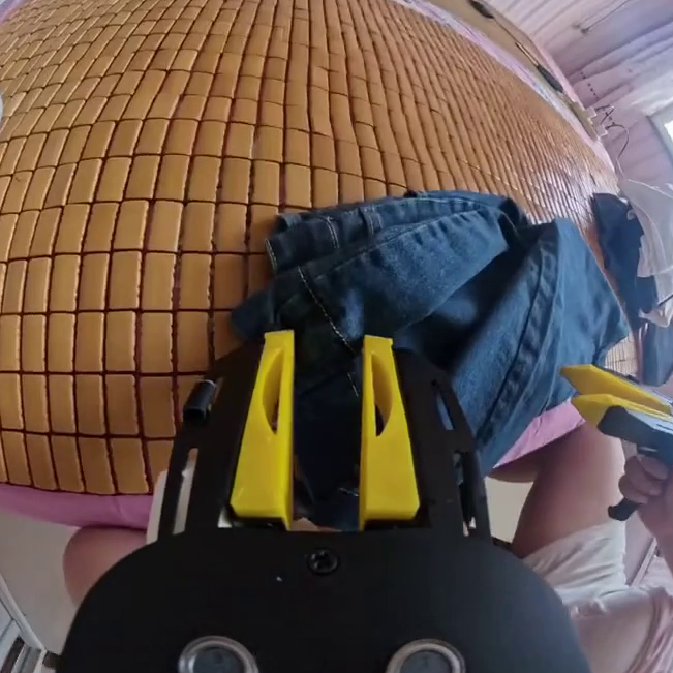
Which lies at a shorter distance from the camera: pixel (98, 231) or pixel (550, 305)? pixel (98, 231)
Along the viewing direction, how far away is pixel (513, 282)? 23.5 centimeters
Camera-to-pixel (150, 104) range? 18.4 centimeters
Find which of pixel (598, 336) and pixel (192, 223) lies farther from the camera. pixel (598, 336)
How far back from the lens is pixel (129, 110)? 17.5 centimeters
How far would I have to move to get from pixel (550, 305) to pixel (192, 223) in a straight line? 32.7 centimeters
